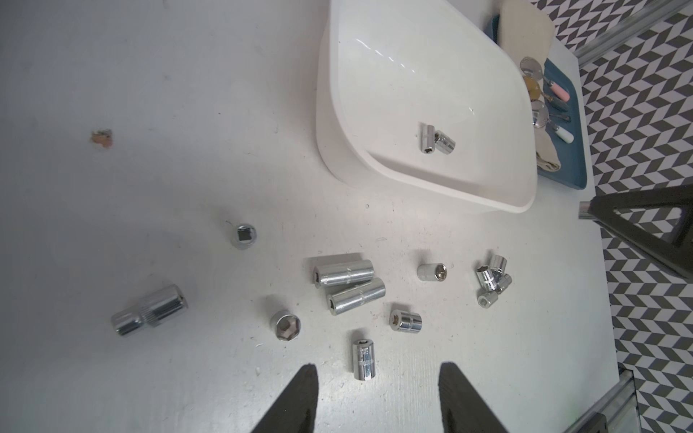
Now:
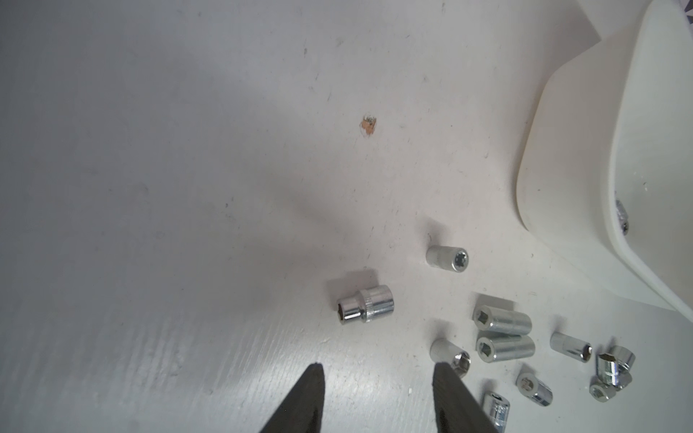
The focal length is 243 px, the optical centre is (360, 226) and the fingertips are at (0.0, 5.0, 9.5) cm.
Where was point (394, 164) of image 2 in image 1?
[154, 167]
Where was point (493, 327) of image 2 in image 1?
[326, 283]
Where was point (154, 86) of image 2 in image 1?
out of view
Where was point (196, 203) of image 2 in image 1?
out of view
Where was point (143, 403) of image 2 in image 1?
out of view
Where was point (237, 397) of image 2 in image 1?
out of view
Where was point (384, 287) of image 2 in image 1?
[171, 287]
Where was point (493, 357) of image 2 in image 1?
[336, 308]
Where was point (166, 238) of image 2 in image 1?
out of view
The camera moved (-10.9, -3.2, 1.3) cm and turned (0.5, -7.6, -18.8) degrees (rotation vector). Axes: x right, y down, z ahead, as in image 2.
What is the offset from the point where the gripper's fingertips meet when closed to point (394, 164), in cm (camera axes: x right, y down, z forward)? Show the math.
Match in image 1: (154, 167)
Lens distortion: small
Corrected for the turn = (154, 167) rotated by (-0.5, 7.6, 18.8) degrees = (230, 122)
Parallax in x = 230 − 394 = -164 px
Pixels from centre = 230 − 360 = -130 px
Depth = (focal length × move right − pixels from centre × move ahead) ÷ parallax = (243 × (-10.9) − (-130) × 1.3) ÷ (-164) = (-2648.7 − (-169)) ÷ (-164) = -2479.7 ÷ (-164) = 15.1 cm
Right of the camera ≈ 2.1 cm
Down from the camera ≈ -3.6 cm
Offset = (right, down, depth) − fingertips = (2.1, -3.6, 15.1) − (0.0, 5.0, 9.5) = (2.1, -8.6, 5.6) cm
If I closed now, would that point be between the fingertips? no
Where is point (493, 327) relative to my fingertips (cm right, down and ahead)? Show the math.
Match in image 1: (326, 283)
Lens distortion: small
Corrected for the turn = (326, 283) rotated by (-0.5, 7.6, 18.8) degrees = (341, 276)
Parallax in x = 341 − 493 = -152 px
Pixels from centre = 341 − 360 = -19 px
Depth = (focal length × move right − pixels from centre × move ahead) ÷ parallax = (243 × (-10.9) − (-19) × 1.3) ÷ (-152) = (-2648.7 − (-24.7)) ÷ (-152) = -2624 ÷ (-152) = 17.3 cm
Right of the camera ≈ 9.5 cm
Down from the camera ≈ 6.7 cm
Offset = (right, down, depth) − fingertips = (9.5, 6.7, 17.3) − (0.0, 5.0, 9.5) = (9.5, 1.7, 7.8) cm
If I closed now, would that point be between the fingertips? no
